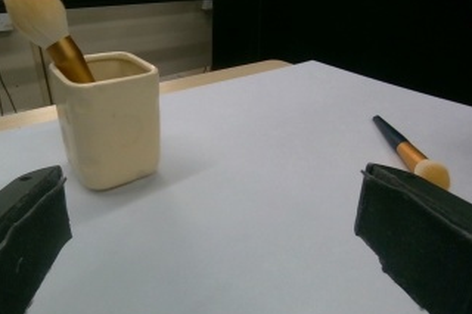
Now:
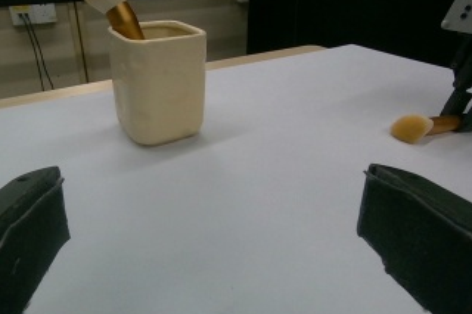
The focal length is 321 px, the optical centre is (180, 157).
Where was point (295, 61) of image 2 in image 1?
[257, 80]
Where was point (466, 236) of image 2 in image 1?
on the gripper
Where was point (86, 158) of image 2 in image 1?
hidden
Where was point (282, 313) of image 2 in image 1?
out of view
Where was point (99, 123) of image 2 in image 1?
[48, 161]
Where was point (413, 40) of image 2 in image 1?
[369, 51]
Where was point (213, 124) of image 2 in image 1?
[171, 160]
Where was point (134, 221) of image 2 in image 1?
[80, 293]
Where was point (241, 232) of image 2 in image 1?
[198, 299]
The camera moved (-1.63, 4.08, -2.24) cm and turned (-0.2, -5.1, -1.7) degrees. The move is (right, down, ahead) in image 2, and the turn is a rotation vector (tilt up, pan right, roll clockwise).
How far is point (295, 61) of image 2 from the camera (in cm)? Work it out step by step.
Match in image 1: (257, 80)
Lens distortion: small
With the camera's turn undone = (257, 80) rotated by (0.2, 5.1, 1.7) degrees = (290, 80)
Parallax in y = 80 − 61 = 19 px
Pixels from centre = 80 − 157 = -77 px
Depth = (focal length × move down − pixels from centre × move ahead) / parallax = (321 × 4.08 − (-77) × (-2.24)) / 19 = (1309.68 − 172.48) / 19 = 1137.2 / 19 = 59.9 cm
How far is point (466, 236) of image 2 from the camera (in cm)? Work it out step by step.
Match in image 1: it moves with the camera, so can't triangulate
Depth by eye ≈ 6.0 cm
